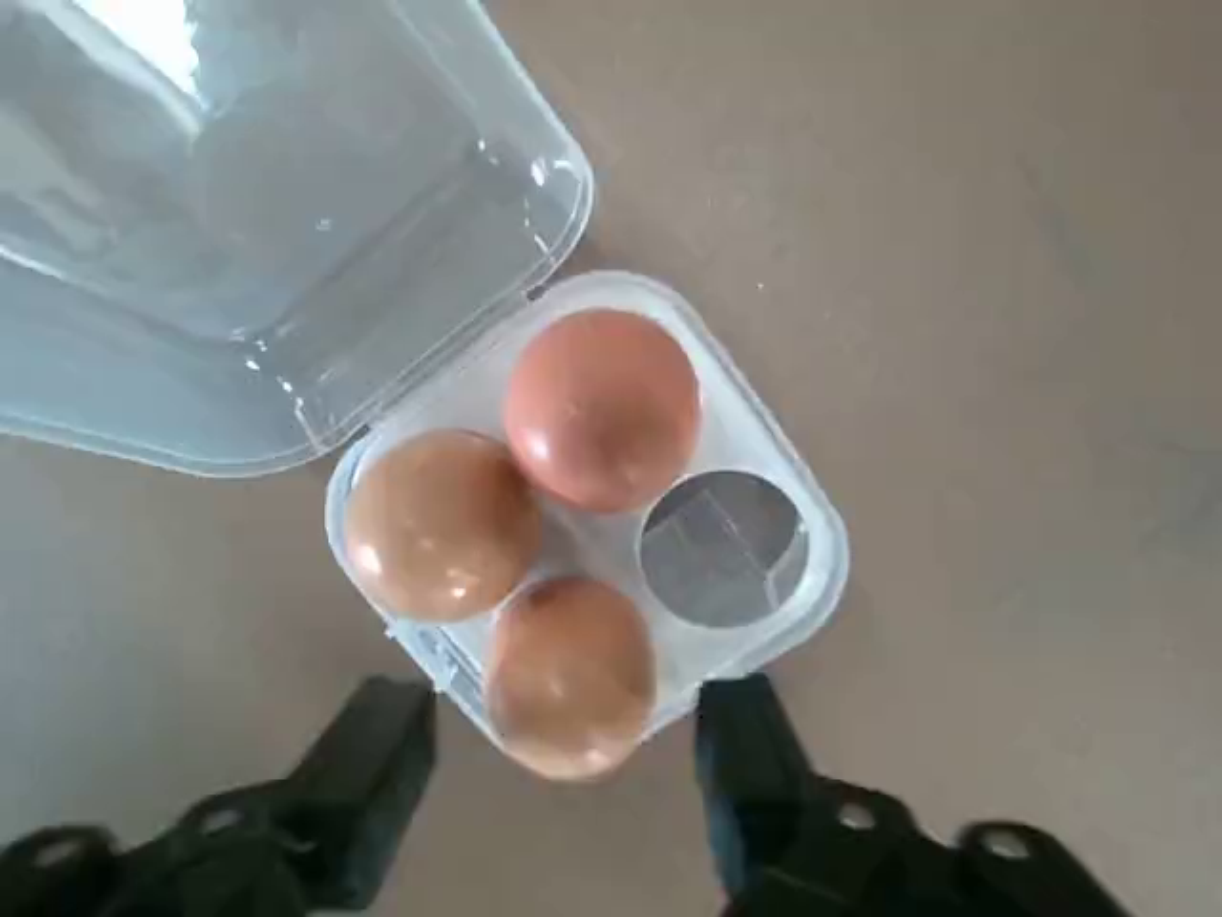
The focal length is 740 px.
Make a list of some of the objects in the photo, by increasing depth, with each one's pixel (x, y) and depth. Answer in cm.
- brown egg: [602, 413]; 14.3 cm
- brown egg: [443, 526]; 15.2 cm
- brown egg: [569, 686]; 15.5 cm
- clear plastic egg container: [745, 556]; 20.8 cm

